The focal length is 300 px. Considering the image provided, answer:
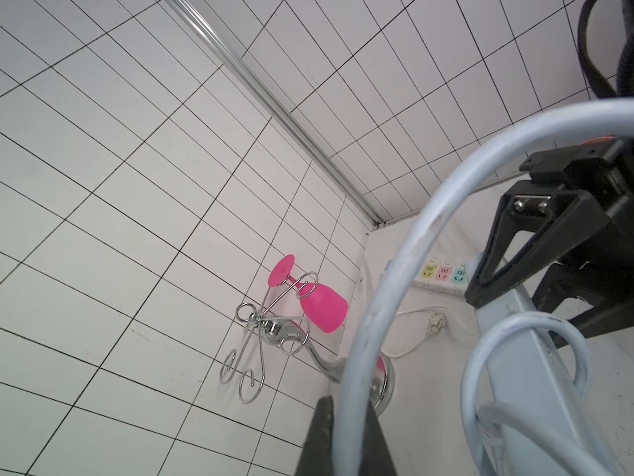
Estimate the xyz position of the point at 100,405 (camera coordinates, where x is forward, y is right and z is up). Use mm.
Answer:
(466, -319, -234)

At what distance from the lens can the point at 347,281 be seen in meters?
0.875

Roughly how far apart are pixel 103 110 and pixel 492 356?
27.00 inches

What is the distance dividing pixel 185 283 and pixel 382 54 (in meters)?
0.599

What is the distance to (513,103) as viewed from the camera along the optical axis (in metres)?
0.616

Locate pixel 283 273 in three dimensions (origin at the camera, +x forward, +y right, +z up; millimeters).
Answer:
(582, -61, -65)

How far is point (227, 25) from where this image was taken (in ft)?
2.322

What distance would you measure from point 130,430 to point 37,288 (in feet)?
0.780

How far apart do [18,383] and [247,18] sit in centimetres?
72.3

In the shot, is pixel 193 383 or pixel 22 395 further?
pixel 193 383

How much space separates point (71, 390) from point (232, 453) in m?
0.285

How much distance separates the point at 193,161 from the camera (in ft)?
2.148

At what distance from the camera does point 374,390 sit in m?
0.603

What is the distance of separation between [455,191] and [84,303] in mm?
576

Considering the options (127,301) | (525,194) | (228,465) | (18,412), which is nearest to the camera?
(525,194)

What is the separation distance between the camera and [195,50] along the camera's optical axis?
0.714 metres

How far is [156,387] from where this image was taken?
1.693ft

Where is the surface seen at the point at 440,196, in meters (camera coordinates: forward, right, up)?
(0.071, 0.030, 0.009)

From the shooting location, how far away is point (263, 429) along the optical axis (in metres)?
0.615

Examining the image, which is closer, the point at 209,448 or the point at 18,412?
the point at 18,412

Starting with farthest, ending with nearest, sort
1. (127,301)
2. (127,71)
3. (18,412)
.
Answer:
(127,71) → (127,301) → (18,412)

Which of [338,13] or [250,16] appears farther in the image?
[250,16]

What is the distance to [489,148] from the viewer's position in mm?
71
